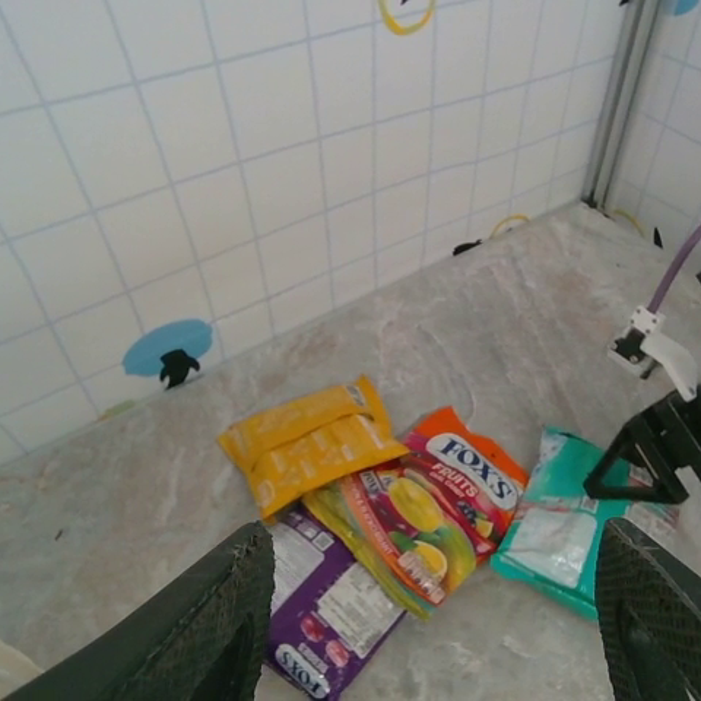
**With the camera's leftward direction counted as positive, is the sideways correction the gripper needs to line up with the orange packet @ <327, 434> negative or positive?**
positive

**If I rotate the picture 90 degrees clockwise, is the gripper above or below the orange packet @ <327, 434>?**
below

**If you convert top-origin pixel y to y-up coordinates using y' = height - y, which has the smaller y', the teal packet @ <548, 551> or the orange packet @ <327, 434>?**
the teal packet

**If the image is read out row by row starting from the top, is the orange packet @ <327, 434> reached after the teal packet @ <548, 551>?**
no

